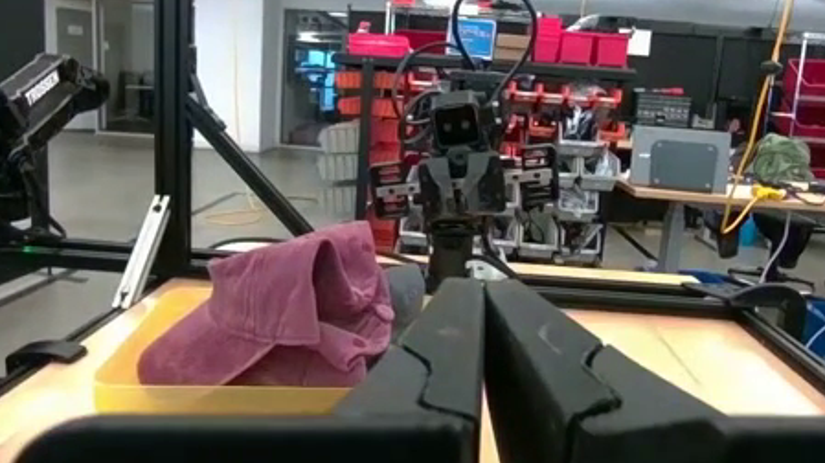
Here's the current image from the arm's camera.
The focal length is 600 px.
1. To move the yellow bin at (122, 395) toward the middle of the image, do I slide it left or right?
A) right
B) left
A
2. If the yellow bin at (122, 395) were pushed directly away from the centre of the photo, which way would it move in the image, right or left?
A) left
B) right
A
